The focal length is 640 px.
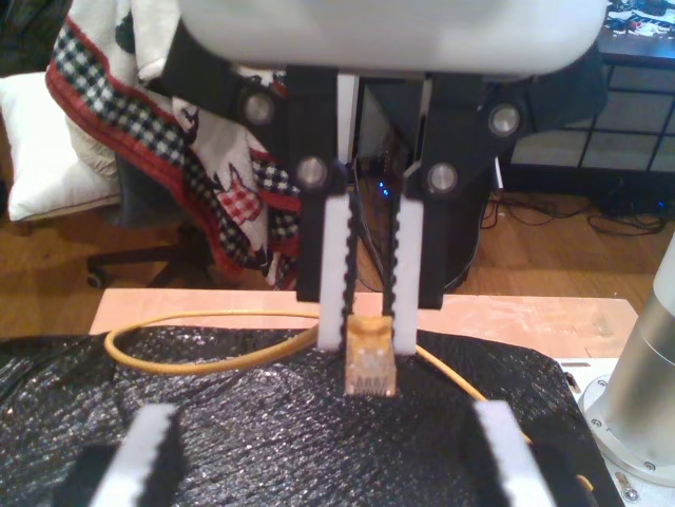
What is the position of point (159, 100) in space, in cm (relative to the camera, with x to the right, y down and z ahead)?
(-29.0, -25.5, 104.8)

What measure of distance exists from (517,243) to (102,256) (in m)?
1.266

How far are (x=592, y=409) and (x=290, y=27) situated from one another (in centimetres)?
55.9

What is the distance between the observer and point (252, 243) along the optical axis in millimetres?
1268

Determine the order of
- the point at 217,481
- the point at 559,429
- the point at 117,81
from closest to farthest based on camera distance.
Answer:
the point at 217,481 → the point at 559,429 → the point at 117,81

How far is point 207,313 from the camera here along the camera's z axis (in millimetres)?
666

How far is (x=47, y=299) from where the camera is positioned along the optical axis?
5.821 ft

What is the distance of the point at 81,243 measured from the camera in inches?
78.10

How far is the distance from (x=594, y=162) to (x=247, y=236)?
1.464 metres

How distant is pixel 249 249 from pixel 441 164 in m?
1.167

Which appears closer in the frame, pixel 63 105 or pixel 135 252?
pixel 63 105

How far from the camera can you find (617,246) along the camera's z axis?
2116mm

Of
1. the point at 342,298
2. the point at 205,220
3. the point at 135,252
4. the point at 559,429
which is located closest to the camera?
the point at 342,298

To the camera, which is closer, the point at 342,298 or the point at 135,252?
the point at 342,298

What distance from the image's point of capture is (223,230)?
1.261 metres

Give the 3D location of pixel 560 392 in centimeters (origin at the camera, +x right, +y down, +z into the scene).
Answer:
(18.2, 11.0, 53.2)

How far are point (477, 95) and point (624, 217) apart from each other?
7.695 ft

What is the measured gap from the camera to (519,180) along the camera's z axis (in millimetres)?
2285

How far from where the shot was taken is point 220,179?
1.146 m

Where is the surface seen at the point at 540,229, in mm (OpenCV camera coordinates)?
(675, -96, 2163)

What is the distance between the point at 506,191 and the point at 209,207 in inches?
54.69

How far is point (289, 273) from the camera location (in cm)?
138.7

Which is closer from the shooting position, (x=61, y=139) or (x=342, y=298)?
(x=342, y=298)
